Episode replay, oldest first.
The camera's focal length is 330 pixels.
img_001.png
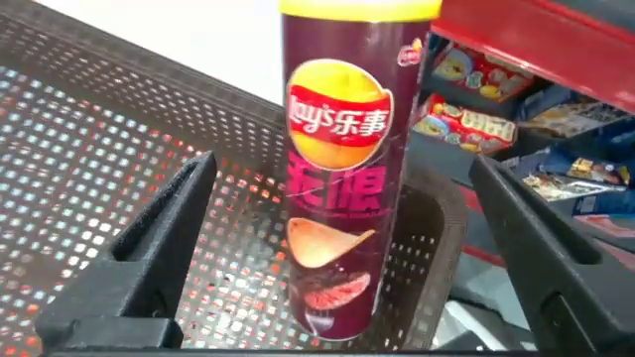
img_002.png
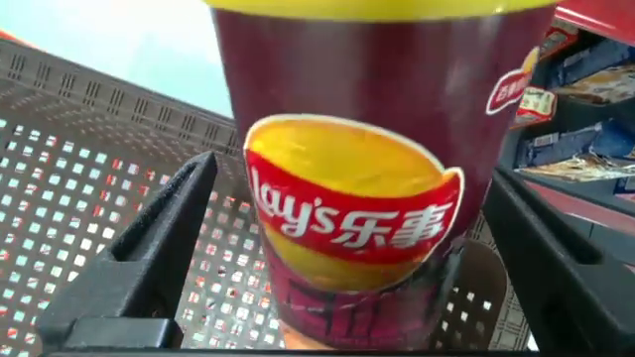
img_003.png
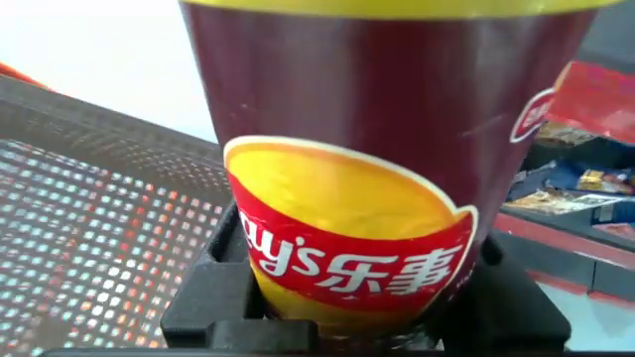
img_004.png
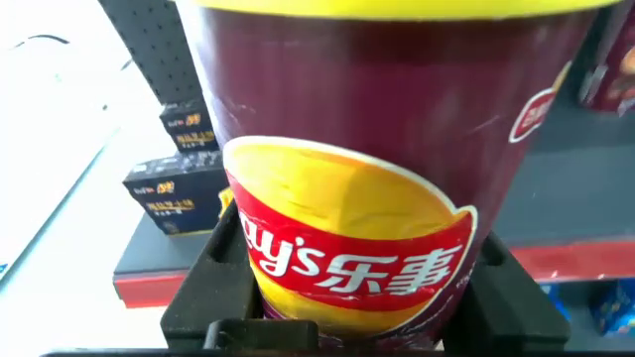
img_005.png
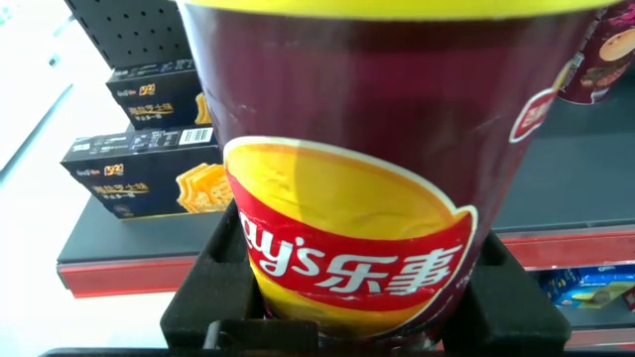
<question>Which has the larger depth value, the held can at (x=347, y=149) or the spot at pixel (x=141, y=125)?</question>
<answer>the spot at pixel (x=141, y=125)</answer>
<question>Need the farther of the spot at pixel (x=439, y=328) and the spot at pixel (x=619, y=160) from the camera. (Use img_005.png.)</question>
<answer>the spot at pixel (x=619, y=160)</answer>
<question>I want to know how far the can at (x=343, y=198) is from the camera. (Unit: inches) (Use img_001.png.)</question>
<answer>about 6.3 inches</answer>
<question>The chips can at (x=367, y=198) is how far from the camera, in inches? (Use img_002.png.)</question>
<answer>about 2.5 inches</answer>
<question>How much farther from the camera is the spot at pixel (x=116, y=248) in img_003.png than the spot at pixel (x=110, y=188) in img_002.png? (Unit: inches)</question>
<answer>3.1 inches</answer>
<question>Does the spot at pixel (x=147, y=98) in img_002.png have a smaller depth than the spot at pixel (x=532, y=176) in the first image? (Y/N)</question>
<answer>Y</answer>
